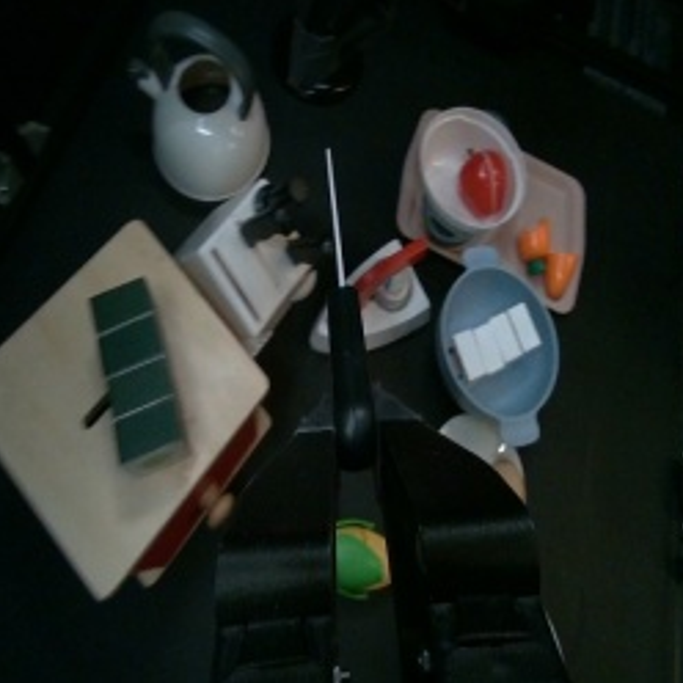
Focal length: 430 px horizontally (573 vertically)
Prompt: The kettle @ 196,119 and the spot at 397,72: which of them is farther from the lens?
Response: spot at 397,72

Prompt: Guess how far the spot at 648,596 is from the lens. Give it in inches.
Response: 16.2

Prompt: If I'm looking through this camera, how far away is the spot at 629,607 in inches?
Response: 16.0

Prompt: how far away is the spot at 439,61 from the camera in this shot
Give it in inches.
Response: 21.6

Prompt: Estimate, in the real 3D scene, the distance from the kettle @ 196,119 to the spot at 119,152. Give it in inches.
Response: 4.2

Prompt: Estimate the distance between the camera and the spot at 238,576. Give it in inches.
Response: 2.7

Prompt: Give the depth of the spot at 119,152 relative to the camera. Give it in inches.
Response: 17.7

